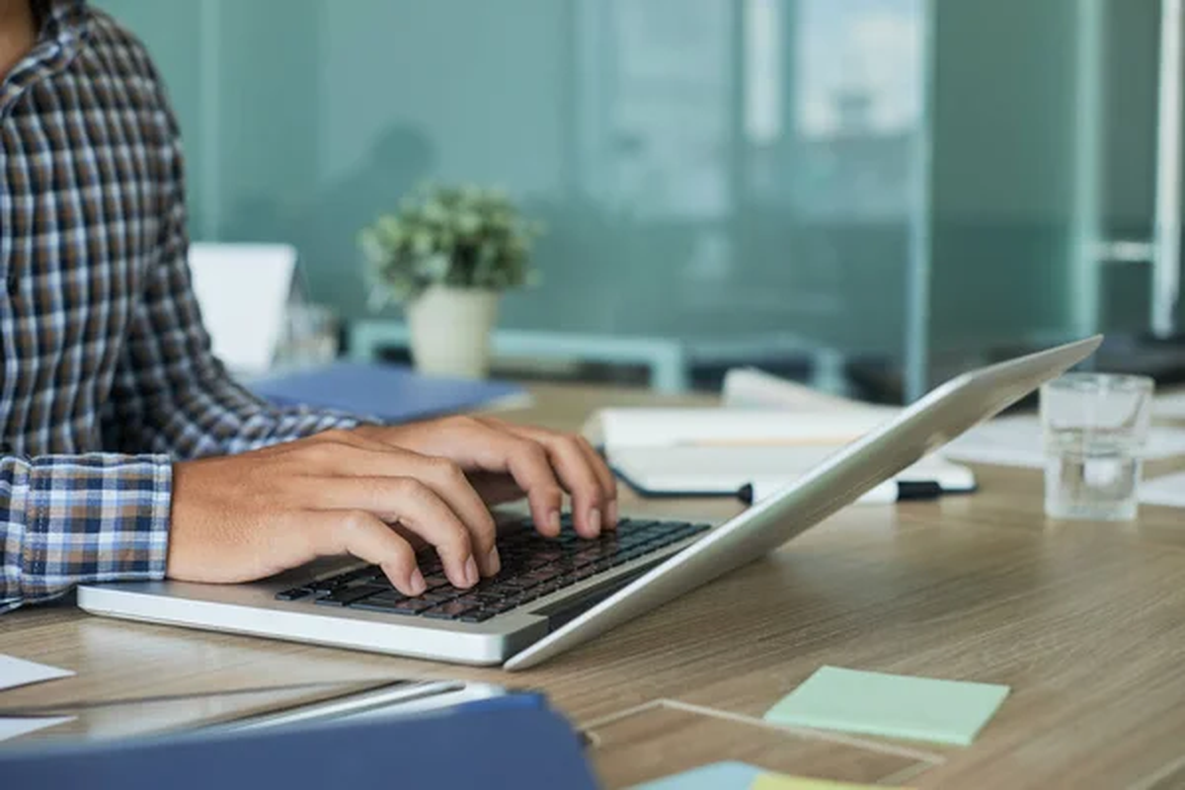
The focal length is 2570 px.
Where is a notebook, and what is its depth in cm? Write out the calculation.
Position in the image: (386, 392)
Endpoints: (247, 386), (528, 399)
Size in pixels = sqrt((528 - 247)**2 + (399 - 386)**2) = 281 px
Physical size ~ 25.6 cm
Distance = focal length * physical size / size in pixels = 2570 * 25.6 / 281 = 234.1 cm
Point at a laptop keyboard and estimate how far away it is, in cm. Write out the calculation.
Position in the image: (510, 583)
Endpoints: (277, 599), (708, 528)
Size in pixels = sqrt((708 - 277)**2 + (599 - 528)**2) = 437 px
Physical size ~ 23.2 cm
Distance = focal length * physical size / size in pixels = 2570 * 23.2 / 437 = 136.4 cm
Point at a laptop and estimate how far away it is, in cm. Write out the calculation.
Position in the image: (575, 565)
Endpoints: (93, 613), (1097, 344)
Size in pixels = sqrt((1097 - 93)**2 + (613 - 344)**2) = 1039 px
Physical size ~ 53.0 cm
Distance = focal length * physical size / size in pixels = 2570 * 53.0 / 1039 = 131.1 cm
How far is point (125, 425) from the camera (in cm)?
187.5
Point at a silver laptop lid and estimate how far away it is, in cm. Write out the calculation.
Position in the image: (820, 490)
Endpoints: (512, 668), (1099, 336)
Size in pixels = sqrt((1099 - 512)**2 + (668 - 336)**2) = 674 px
Physical size ~ 34.1 cm
Distance = focal length * physical size / size in pixels = 2570 * 34.1 / 674 = 130.0 cm
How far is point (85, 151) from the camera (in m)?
1.777
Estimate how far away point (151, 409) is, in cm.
186.8
